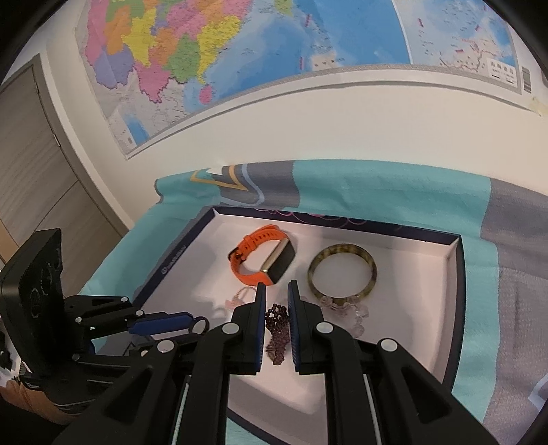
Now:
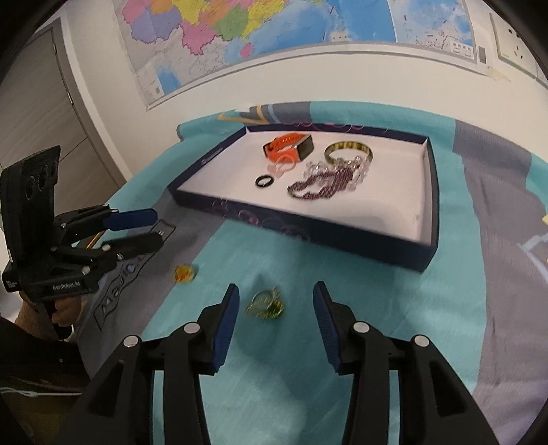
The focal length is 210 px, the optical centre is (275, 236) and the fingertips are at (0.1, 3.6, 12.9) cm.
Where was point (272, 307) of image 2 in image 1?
out of view
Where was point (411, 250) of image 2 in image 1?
out of view
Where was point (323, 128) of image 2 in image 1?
[309, 219]
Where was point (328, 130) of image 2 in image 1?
[316, 223]
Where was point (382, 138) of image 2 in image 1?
[391, 237]
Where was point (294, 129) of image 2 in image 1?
[271, 218]
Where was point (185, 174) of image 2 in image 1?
[147, 289]
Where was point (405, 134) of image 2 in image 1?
[425, 232]
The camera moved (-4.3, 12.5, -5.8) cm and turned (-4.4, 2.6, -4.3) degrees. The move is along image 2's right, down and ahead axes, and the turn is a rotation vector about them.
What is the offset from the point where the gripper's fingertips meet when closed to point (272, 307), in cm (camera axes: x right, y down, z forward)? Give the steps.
In image 1: out of view, so can't triangulate
Estimated depth ~ 14.1 cm
Right of the camera = (x - centre x) * depth / focal length = (272 - 275) * 14.1 / 210 = -0.2 cm
Down from the camera = (y - centre y) * depth / focal length = (307 - 236) * 14.1 / 210 = 4.8 cm
From the fingertips = (right, down, depth) - fingertips = (-0.2, 4.8, 14.1) - (0.1, 3.6, 12.9) = (-0.3, 1.2, 1.2) cm
If I closed now, would that point be between the fingertips? maybe
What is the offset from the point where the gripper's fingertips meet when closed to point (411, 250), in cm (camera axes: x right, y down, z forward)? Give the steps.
In image 1: out of view, so can't triangulate
Estimated depth ~ 11.5 cm
Right of the camera ~ 8.8 cm
Down from the camera ~ 0.9 cm
From the fingertips = (right, down, depth) - fingertips = (8.8, 0.9, 11.5) - (0.1, 3.6, 12.9) = (8.7, -2.7, -1.4) cm
If I closed now, would that point be between the fingertips? no
